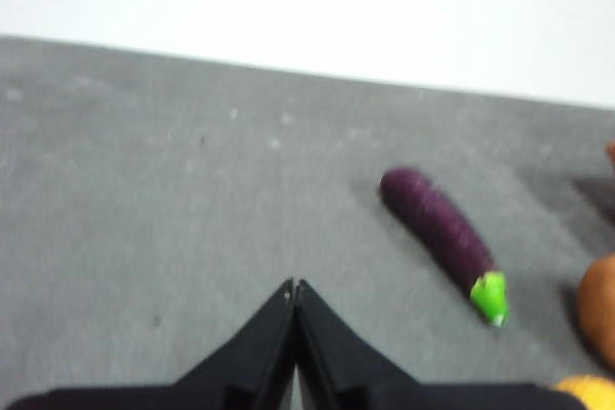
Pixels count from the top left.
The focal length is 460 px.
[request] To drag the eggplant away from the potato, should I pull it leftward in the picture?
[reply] yes
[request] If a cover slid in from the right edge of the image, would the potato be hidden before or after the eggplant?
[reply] before
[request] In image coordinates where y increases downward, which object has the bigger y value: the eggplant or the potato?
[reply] the potato
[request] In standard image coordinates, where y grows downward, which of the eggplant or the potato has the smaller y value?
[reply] the eggplant
